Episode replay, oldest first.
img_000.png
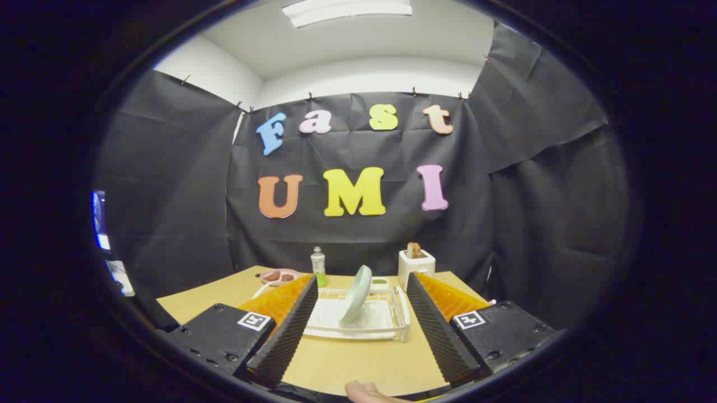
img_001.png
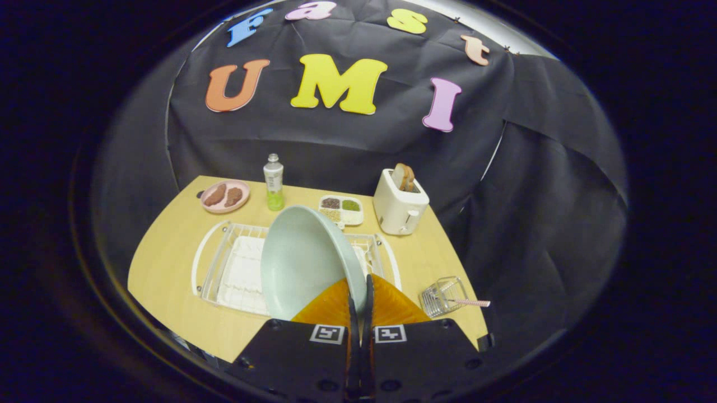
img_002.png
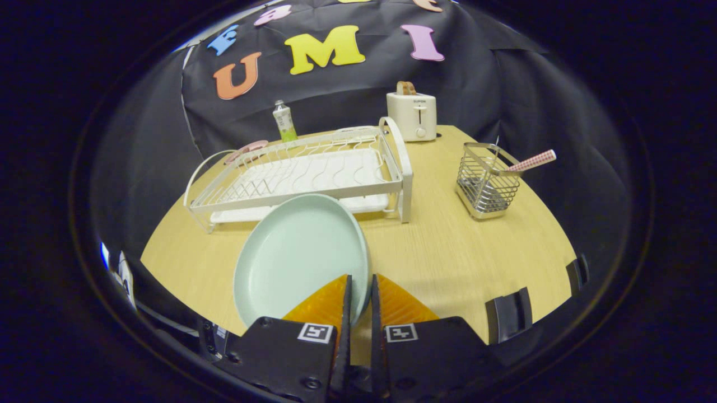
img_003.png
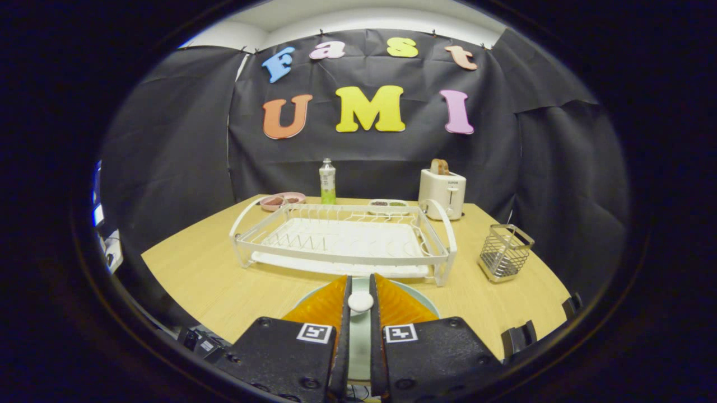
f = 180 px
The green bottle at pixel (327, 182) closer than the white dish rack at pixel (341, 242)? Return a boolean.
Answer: false
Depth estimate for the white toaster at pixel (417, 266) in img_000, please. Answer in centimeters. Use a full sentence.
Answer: The distance between the lens and the white toaster at pixel (417, 266) in img_000 is 62.2 cm.
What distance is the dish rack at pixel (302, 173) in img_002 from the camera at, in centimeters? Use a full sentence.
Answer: The dish rack at pixel (302, 173) in img_002 sits 37.8 cm from the camera.
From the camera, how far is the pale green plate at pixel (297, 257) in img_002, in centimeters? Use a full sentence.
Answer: The pale green plate at pixel (297, 257) in img_002 lies at roughly 18.7 cm from the camera.
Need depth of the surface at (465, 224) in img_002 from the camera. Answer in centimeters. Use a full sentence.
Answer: From where the picture was taken, the surface at (465, 224) in img_002 is about 23.9 cm away.
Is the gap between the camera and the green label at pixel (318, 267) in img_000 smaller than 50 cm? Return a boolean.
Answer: false
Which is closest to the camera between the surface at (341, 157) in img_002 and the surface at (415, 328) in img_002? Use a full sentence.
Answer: Comparing the surface at (341, 157) in img_002 with the surface at (415, 328) in img_002, the nearer to the camera is the surface at (415, 328) in img_002.
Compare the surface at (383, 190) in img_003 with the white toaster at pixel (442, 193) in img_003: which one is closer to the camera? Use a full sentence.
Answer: Of the surface at (383, 190) in img_003 and the white toaster at pixel (442, 193) in img_003, the one in front from the camera's view is the white toaster at pixel (442, 193) in img_003.
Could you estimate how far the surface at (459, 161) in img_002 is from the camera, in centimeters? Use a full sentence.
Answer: The surface at (459, 161) in img_002 sits 39.4 cm from the camera.
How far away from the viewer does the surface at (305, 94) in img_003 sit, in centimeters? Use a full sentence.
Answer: Looking through the camera, the surface at (305, 94) in img_003 is about 75.2 cm away.
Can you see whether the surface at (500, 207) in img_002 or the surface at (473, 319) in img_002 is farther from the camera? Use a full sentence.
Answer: Of the surface at (500, 207) in img_002 and the surface at (473, 319) in img_002, the more remote from the camera is the surface at (500, 207) in img_002.
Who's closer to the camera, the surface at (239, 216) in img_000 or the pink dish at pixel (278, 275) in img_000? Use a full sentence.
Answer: Depth-wise, of the surface at (239, 216) in img_000 and the pink dish at pixel (278, 275) in img_000, the nearer is the pink dish at pixel (278, 275) in img_000.
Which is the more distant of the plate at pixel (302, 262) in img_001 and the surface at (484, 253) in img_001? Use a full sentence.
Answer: Comparing how far the plate at pixel (302, 262) in img_001 and the surface at (484, 253) in img_001 are from the camera, the farther is the surface at (484, 253) in img_001.
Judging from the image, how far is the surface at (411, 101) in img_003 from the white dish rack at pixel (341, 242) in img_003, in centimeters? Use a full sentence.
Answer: The direct distance between the surface at (411, 101) in img_003 and the white dish rack at pixel (341, 242) in img_003 works out to 83.6 cm.
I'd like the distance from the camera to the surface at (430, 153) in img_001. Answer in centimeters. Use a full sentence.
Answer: The camera's distance to the surface at (430, 153) in img_001 comes out to 79.5 cm.
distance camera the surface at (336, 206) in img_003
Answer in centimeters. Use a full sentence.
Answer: The scene depth at the surface at (336, 206) in img_003 is 47.2 cm.
